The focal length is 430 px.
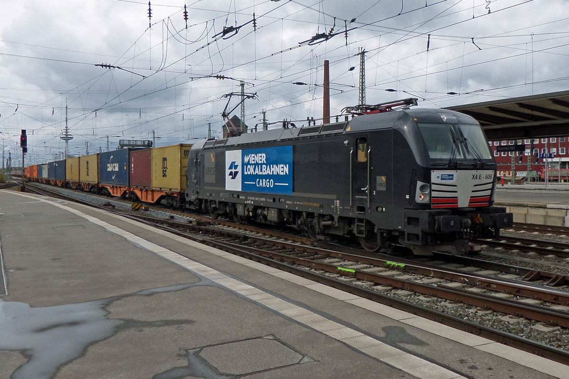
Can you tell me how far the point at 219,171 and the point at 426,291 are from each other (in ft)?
38.0

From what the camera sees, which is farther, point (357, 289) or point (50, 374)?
point (357, 289)

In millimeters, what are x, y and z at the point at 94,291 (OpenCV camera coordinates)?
(-3084, 1652, 7043)

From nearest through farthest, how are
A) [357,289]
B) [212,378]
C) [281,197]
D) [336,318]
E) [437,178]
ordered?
[212,378] → [336,318] → [357,289] → [437,178] → [281,197]

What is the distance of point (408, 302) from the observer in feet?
22.2

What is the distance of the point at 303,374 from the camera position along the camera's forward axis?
162 inches

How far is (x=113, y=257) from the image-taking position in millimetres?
9773

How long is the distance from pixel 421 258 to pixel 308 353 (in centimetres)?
699

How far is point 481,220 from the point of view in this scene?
989 centimetres

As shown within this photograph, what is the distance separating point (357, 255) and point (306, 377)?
24.4ft

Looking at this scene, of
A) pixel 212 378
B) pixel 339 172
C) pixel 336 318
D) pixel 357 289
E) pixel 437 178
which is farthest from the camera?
pixel 339 172

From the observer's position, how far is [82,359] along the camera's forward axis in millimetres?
4457

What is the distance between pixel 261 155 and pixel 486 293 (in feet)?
29.6

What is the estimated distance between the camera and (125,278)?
7.86 m

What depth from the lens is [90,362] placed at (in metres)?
4.38

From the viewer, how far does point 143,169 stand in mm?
28594

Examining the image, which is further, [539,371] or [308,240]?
[308,240]

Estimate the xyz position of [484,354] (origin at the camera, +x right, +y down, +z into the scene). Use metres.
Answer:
(2.12, 1.75, 4.59)

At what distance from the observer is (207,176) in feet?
61.8

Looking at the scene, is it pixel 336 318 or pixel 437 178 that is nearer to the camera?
pixel 336 318

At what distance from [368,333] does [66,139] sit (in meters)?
64.0

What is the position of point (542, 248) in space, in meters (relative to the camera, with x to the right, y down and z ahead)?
(6.83, 1.56, 11.47)

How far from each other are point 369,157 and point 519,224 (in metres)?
10.3
